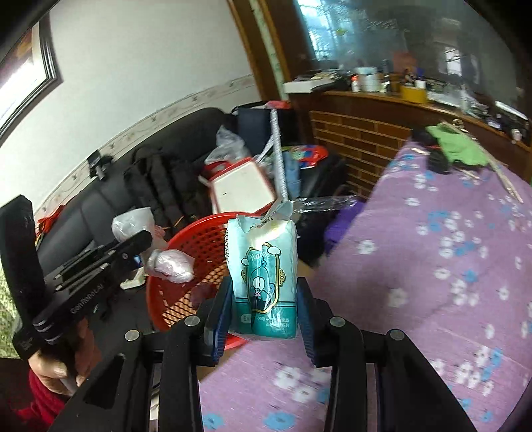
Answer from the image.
Query: Does moving the basket at <202, 240> to where the teal packet is mean moving it farther from the camera or closer to the camera?
[a] closer
[b] farther
Result: [a]
Query: Compared with 18 millimeters, is the teal packet wider?
[a] Yes
[b] No
Result: [a]
